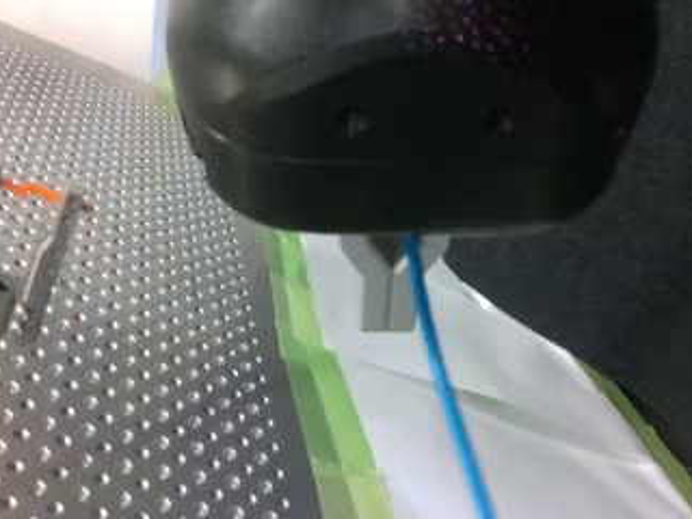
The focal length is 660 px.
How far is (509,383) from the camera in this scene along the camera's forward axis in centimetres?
64.9

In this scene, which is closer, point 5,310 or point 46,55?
point 5,310

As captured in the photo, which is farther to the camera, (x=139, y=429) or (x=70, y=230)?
(x=139, y=429)

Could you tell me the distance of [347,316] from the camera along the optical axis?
22.99 inches

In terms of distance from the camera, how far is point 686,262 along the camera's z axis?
72.3 centimetres

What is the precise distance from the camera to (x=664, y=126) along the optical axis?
72.6 centimetres

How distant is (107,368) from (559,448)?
0.404 m

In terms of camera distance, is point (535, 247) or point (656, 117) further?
point (535, 247)

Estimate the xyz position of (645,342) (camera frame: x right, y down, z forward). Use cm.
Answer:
(34.4, 9.6, 75.7)

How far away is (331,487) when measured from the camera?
15.51 inches

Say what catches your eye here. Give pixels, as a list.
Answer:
- blue cable [442,398]

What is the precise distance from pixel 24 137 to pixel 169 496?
0.366 meters

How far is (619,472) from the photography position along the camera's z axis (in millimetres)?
612

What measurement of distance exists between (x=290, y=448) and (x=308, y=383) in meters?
0.071

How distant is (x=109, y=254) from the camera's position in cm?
47.9

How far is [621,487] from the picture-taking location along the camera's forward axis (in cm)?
58.8

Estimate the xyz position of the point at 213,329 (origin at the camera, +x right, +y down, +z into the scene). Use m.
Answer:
(-0.095, 0.050, 0.465)

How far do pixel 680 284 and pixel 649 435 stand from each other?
0.168m
